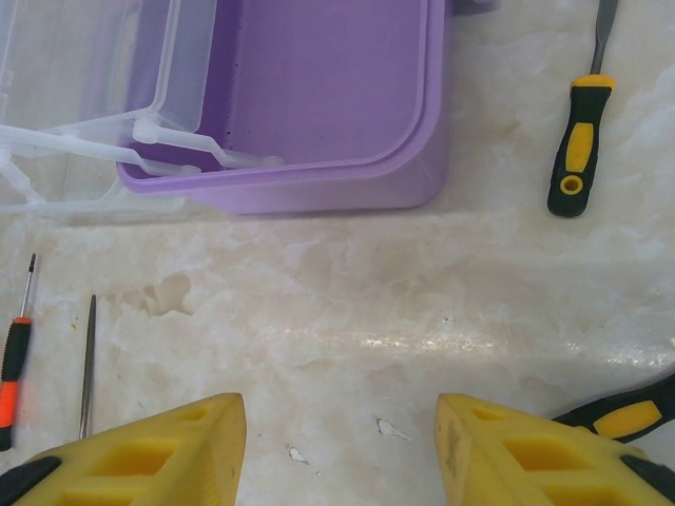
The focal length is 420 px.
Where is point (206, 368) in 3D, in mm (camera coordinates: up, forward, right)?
(-66, 245, -78)

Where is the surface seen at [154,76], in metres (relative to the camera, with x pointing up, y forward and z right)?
(0.073, 0.165, -0.074)

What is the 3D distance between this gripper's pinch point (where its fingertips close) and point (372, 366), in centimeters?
11.4

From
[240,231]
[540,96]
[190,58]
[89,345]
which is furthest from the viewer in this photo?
[89,345]

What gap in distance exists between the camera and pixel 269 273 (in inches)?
9.36

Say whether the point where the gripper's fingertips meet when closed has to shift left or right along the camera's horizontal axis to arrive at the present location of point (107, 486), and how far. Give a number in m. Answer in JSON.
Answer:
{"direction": "left", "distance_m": 0.033}

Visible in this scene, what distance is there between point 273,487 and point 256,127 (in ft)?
0.676

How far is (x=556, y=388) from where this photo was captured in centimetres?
17.2

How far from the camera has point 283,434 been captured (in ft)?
0.714

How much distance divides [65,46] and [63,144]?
0.156ft

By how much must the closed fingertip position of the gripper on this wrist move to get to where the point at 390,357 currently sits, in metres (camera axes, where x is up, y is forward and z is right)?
(-0.014, 0.109, 0.025)

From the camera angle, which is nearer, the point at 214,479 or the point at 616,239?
the point at 214,479

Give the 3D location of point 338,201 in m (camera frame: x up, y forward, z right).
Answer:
(0.027, 0.199, 0.000)

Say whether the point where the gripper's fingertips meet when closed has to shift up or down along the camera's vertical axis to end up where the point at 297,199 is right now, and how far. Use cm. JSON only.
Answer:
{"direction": "up", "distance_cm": 6.3}

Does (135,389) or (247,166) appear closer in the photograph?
(247,166)

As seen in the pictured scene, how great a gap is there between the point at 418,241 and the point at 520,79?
9.3 cm

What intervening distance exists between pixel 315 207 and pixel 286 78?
0.314 feet

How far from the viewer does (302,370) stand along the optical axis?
0.721 feet

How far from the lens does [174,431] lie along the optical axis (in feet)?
0.235

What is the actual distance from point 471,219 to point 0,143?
0.226 m

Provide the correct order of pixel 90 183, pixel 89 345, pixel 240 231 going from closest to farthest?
1. pixel 240 231
2. pixel 89 345
3. pixel 90 183

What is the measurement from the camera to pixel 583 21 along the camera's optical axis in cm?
19.2

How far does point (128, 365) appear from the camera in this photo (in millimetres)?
270

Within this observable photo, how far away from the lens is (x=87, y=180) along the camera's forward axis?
318 millimetres

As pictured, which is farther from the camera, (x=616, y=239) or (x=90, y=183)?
(x=90, y=183)

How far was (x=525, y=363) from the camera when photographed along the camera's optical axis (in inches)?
7.02

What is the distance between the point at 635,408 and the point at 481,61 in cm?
16.9
